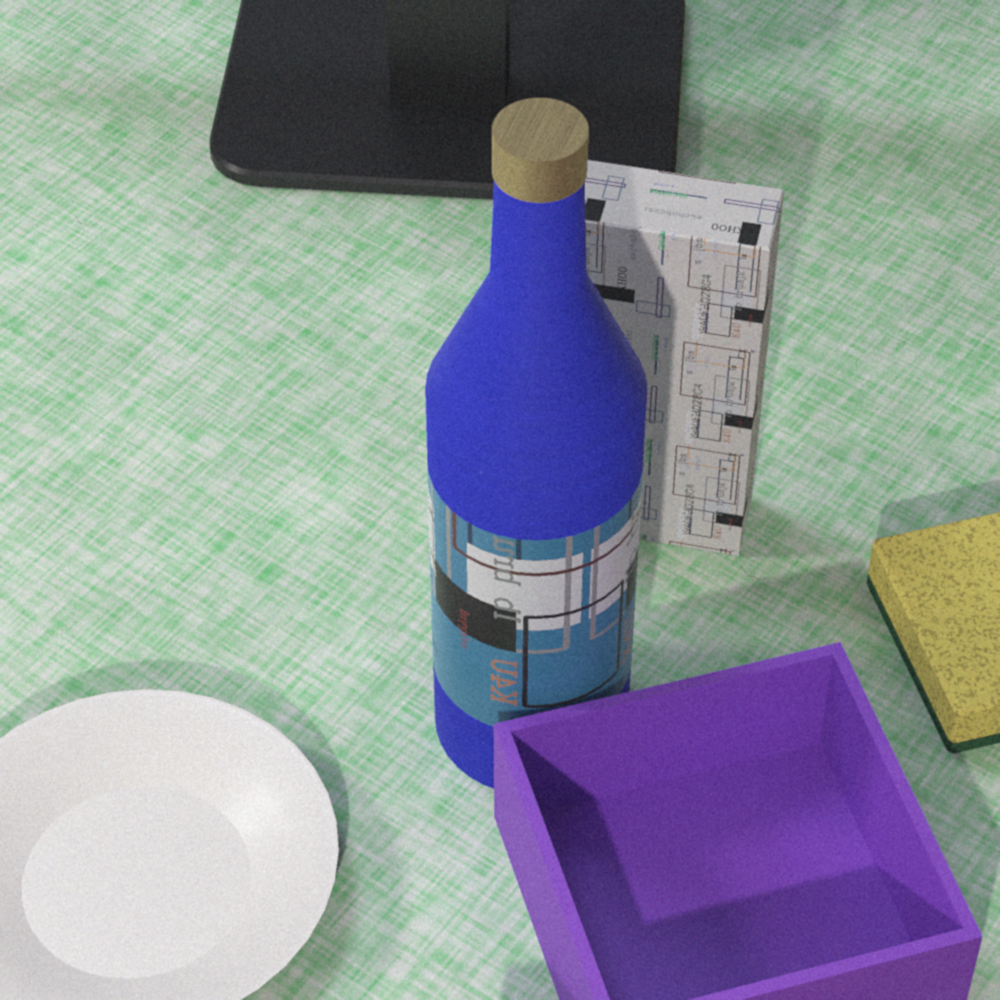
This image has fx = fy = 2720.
nearest to cam (pixel 556,402|pixel 837,54) ... Pixel 556,402.
the bottle at 532,459 depth value ... 35.5 inches.
estimated 3D distance, the plate at 156,850 to the bottle at 532,459 ... 9.2 inches.
distance between pixel 659,523 and pixel 556,402 ... 9.1 inches.
camera proximity pixel 598,155 vs pixel 525,790 ... Pixel 525,790.
est. distance pixel 598,155 to pixel 775,345 ... 5.4 inches.
pixel 659,523 distance from lens ... 44.0 inches.
